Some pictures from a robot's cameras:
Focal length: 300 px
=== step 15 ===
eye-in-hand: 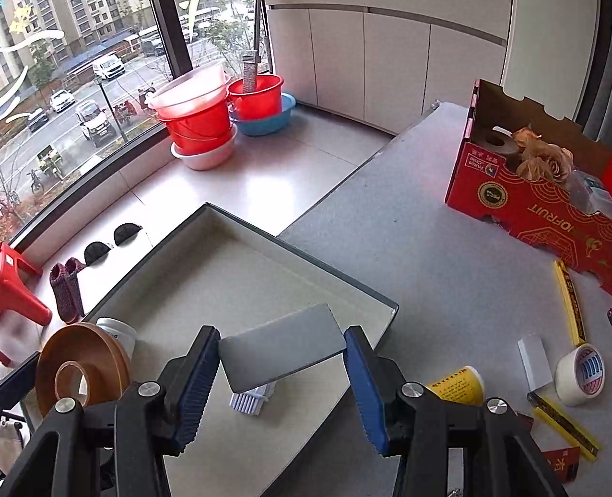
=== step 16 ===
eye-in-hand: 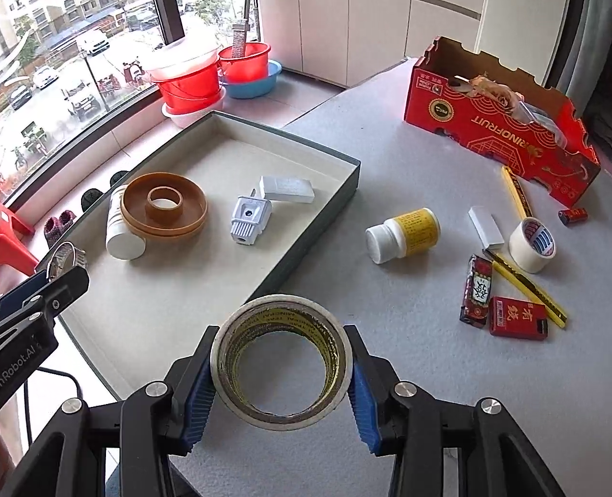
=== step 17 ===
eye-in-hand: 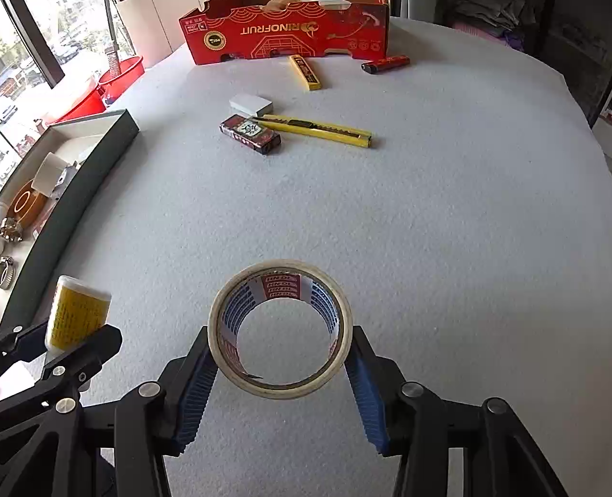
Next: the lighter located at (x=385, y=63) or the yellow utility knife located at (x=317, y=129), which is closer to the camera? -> The yellow utility knife is in front.
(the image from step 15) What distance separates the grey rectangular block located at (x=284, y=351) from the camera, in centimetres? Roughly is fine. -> Around 11 cm.
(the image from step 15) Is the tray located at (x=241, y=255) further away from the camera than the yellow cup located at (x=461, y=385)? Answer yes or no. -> Yes
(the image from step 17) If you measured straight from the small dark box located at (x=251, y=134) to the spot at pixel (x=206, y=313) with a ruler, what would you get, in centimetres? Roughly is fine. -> It comes to 17 cm.
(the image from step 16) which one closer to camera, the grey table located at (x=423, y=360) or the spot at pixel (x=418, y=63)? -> The grey table located at (x=423, y=360) is closer.
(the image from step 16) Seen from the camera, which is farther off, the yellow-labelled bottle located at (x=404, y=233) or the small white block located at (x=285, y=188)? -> Farther: the small white block
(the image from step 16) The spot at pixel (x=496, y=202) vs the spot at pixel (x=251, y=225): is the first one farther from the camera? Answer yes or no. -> Yes
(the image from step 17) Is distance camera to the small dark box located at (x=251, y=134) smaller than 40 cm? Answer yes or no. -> Yes
